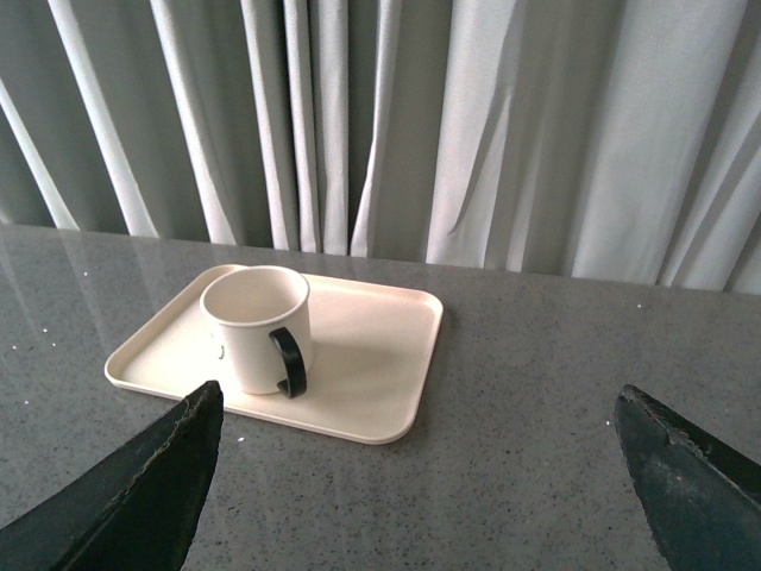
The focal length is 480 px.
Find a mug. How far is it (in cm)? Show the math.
Position in the image: (255, 306)
Endpoints: (253, 267), (260, 394)
Size in pixels = sqrt((260 - 253)**2 + (394 - 267)**2) = 127 px
Actual size ~ 12.0 cm
Distance = focal length * actual size / size in pixels = 480 * 12.0 / 127 = 45.4 cm
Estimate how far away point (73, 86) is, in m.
0.64
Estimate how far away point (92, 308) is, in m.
0.56
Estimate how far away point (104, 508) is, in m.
0.06
